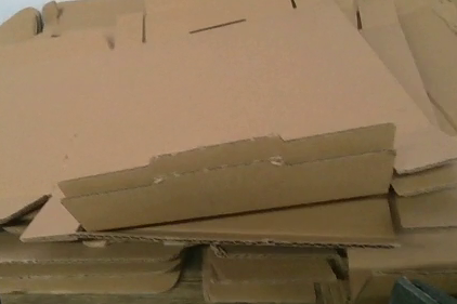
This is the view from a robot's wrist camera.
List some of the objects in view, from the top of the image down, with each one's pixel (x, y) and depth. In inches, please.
- flattened cardboard box: [366, 221], 6.7 in
- flattened cardboard box: [231, 251], 7.1 in
- flattened cardboard box: [314, 269], 7.3 in
- flattened cardboard box: [259, 269], 7.4 in

